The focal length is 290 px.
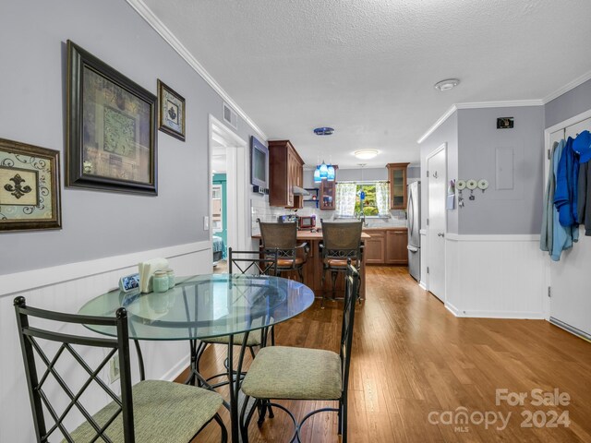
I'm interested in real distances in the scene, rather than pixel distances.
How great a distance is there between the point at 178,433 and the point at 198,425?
6 cm

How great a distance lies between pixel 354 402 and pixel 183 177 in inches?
75.9

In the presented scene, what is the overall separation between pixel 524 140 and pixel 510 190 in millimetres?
553

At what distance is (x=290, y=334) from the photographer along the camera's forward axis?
276 cm

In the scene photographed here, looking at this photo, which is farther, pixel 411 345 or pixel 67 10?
pixel 411 345

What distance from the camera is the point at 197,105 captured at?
2.35 meters

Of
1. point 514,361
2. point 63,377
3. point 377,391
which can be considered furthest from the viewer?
point 514,361

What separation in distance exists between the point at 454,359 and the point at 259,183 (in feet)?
9.54

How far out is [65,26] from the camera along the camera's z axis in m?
1.23

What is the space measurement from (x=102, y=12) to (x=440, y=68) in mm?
2361

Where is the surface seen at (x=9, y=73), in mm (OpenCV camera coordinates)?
(-1022, -530, 1023)

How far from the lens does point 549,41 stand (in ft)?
6.59

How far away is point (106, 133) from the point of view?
143 centimetres

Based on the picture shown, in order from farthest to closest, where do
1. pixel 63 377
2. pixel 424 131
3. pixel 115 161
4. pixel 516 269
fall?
pixel 424 131 > pixel 516 269 > pixel 115 161 > pixel 63 377

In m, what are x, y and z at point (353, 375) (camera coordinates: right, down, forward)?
(0.42, 1.11, 2.07)

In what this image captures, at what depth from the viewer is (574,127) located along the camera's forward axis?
2.66 metres

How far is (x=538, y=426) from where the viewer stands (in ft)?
5.15

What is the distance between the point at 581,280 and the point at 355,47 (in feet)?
9.53

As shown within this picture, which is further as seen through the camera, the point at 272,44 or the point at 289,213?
the point at 289,213

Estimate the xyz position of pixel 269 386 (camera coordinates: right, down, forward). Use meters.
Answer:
(-0.11, 0.66, 1.15)

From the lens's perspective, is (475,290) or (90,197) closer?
(90,197)

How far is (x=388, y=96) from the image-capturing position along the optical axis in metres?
2.90

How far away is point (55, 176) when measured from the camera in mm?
1182
